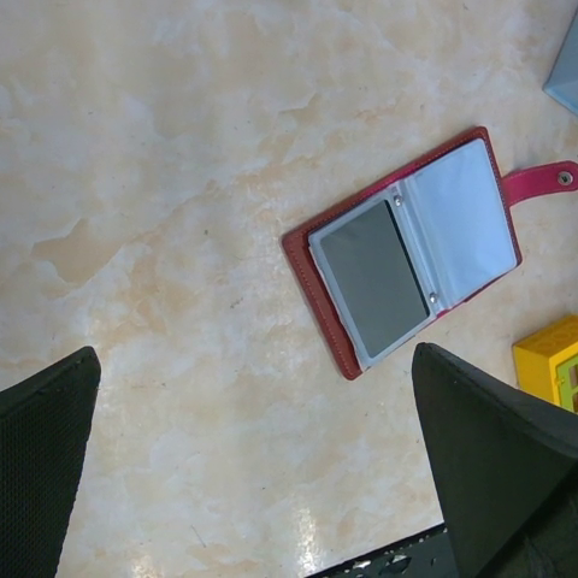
The arm's lateral step to align the jaws with the red cover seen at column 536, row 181 is 7.4 in to the right.
The fingertips would draw even with the red cover after a forward move of 7.9 in.
